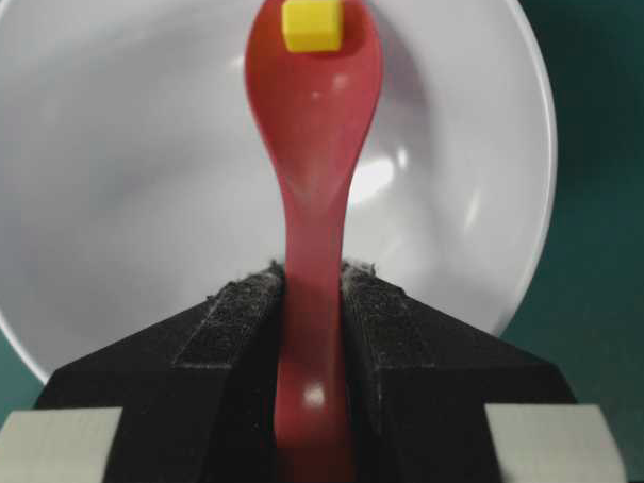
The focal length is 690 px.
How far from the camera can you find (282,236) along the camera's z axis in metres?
0.224

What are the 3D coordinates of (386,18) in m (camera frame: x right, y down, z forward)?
(0.018, -0.062, 0.194)

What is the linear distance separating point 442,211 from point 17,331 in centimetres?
12.3

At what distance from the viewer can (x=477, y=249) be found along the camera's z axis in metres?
0.188

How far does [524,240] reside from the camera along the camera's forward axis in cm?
17.2

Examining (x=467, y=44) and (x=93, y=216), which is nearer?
(x=467, y=44)

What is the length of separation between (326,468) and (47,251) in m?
0.105

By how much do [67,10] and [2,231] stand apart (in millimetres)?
63

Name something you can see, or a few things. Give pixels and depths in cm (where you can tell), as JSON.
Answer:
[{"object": "big white bowl", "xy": [116, 179], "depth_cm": 21.5}, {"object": "glossy pink-red spoon", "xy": [310, 168], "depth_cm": 16.6}, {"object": "tiny bright yellow block", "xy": [310, 21]}]

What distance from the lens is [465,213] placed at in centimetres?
19.5

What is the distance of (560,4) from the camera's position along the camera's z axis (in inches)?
8.62

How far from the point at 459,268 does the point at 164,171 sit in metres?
0.099

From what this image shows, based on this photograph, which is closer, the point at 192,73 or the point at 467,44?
the point at 467,44

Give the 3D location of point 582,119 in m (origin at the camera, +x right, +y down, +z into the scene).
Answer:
(0.082, -0.038, 0.218)

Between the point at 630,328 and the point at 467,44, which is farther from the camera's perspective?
the point at 630,328

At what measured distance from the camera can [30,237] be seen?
0.194 m

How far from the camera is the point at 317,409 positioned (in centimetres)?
14.9

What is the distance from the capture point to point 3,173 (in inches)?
7.48
